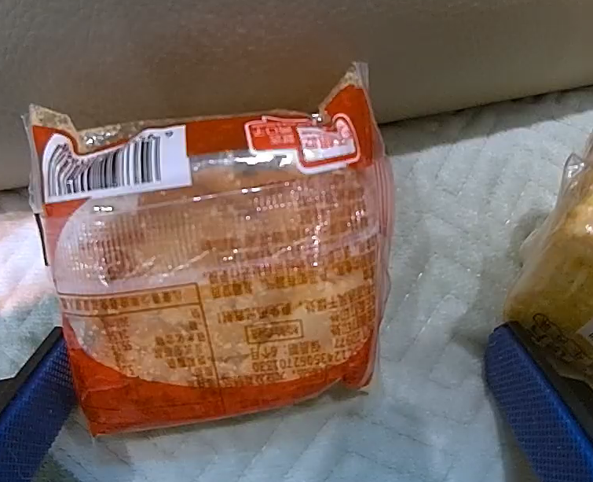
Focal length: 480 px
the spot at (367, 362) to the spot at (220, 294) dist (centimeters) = 3
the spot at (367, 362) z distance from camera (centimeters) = 9
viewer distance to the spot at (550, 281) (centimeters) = 7
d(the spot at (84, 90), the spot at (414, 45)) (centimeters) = 7
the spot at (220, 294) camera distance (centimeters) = 7
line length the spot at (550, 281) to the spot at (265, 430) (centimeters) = 6
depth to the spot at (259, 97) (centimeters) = 10
